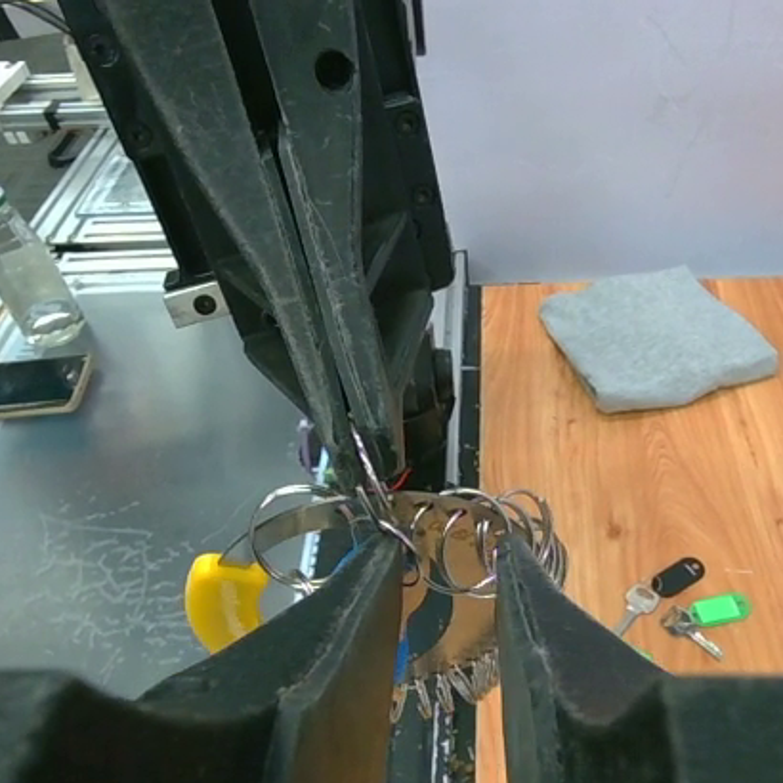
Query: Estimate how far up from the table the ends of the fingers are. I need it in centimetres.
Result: 40.3 cm
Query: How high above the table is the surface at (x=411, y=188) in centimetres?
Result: 43.1 cm
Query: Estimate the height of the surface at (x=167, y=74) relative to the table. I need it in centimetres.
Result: 47.0 cm
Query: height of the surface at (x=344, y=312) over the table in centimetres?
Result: 44.0 cm
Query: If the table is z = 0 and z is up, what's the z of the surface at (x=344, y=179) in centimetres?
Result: 45.4 cm
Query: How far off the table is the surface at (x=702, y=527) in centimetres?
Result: 0.0 cm
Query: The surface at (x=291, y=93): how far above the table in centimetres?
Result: 46.6 cm
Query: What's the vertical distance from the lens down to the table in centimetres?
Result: 52.9 cm
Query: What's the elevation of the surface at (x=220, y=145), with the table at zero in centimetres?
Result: 46.0 cm
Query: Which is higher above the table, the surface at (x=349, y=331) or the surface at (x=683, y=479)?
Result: the surface at (x=349, y=331)
